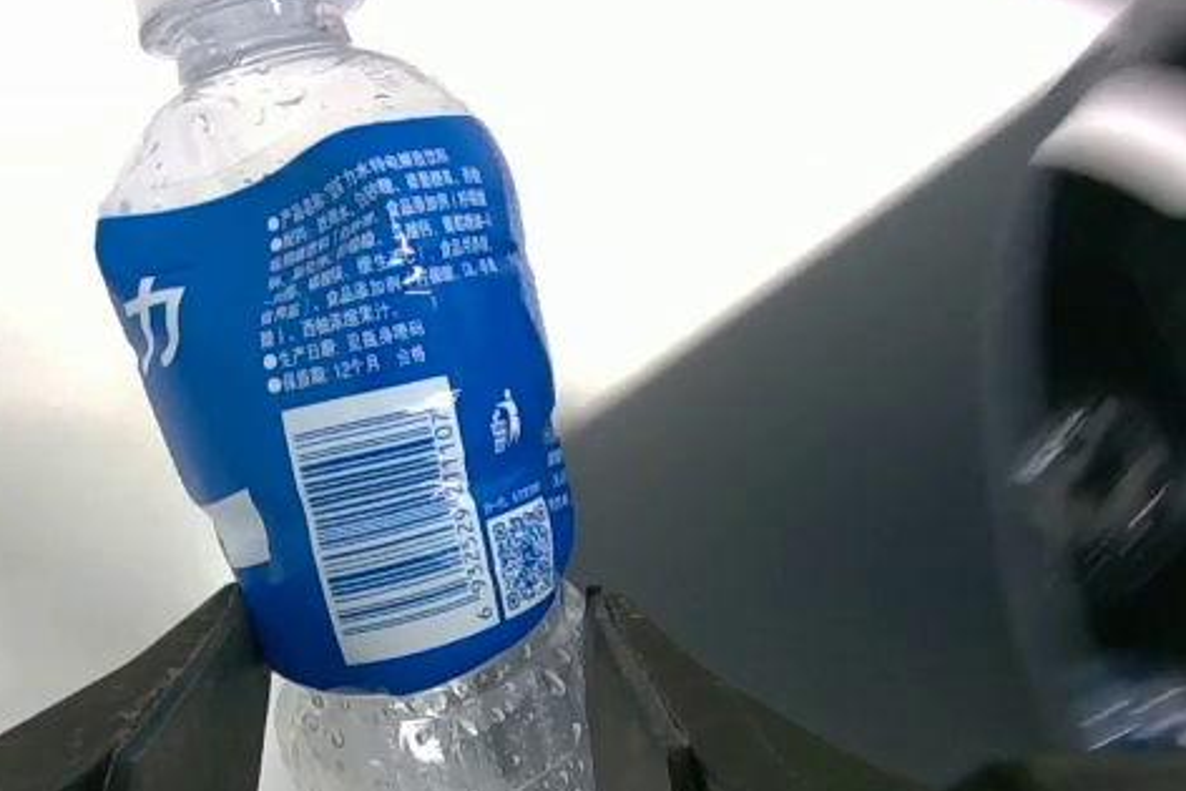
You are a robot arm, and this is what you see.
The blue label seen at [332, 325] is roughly 0.051 m across.
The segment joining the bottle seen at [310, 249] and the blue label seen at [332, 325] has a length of 0.010 m.
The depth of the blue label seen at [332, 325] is 0.119 m.
